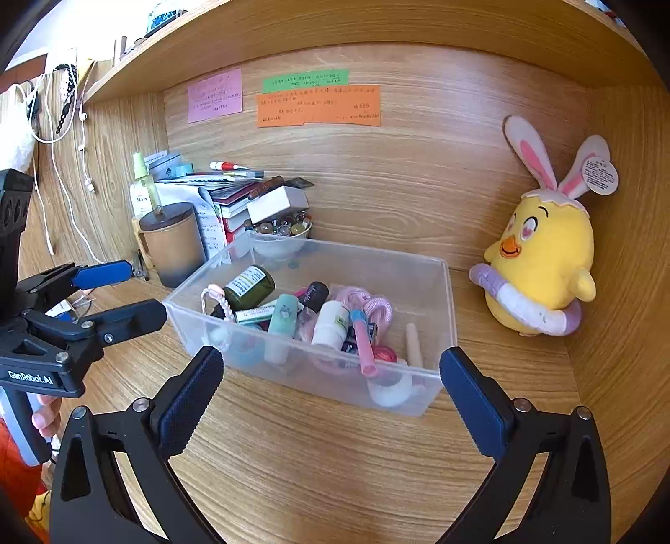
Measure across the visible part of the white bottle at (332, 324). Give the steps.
Actual span ≈ 2.8 cm
Opposite edges: (317, 320), (347, 328)
Apparent span = √((347 - 317)² + (328 - 320)²) = 31 px
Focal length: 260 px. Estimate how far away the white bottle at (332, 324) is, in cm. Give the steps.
Distance = focal length × actual span / apparent span = 260 × 2.8 / 31 = 23.5 cm
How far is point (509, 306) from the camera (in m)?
0.21
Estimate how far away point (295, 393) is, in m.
0.22
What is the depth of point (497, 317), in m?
0.27
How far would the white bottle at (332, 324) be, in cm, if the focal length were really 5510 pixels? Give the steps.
Distance = focal length × actual span / apparent span = 5510 × 2.8 / 31 = 497.7 cm
